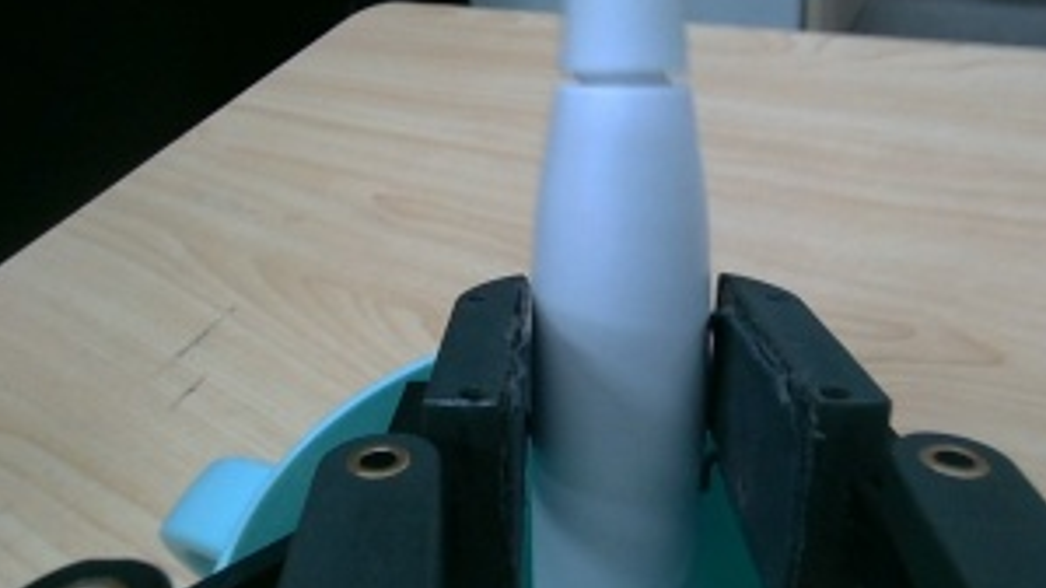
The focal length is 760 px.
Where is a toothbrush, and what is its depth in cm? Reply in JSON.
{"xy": [624, 215], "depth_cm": 8.8}
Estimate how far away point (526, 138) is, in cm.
35.8
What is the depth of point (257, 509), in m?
0.111
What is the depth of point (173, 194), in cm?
38.4
